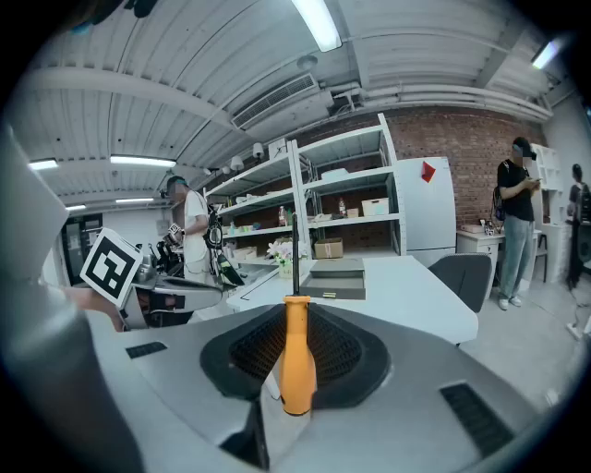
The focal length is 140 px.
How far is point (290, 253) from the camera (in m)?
0.646
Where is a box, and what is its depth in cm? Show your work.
Position in the image: (331, 247)
Endpoints: (315, 249), (341, 247)
Span in the image = √((341 − 315)² + (249 − 247)²) = 26 px
True span ≈ 27.6 cm
Depth = focal length × true span / span in the image = 140 × 27.6 / 26 = 148.6 cm
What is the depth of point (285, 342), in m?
0.101
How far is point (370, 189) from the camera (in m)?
1.669
